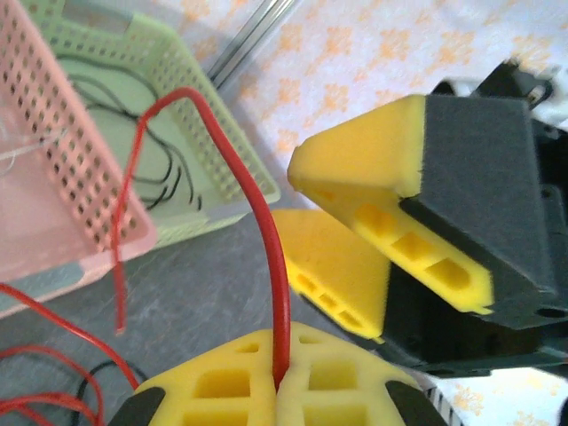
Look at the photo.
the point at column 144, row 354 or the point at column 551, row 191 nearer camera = point at column 551, row 191
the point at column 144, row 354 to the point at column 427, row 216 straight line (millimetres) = 290
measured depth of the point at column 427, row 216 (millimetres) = 77
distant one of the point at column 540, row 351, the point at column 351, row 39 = point at column 351, row 39
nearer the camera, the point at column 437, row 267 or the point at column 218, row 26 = point at column 437, row 267
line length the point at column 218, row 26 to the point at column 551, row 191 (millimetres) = 639
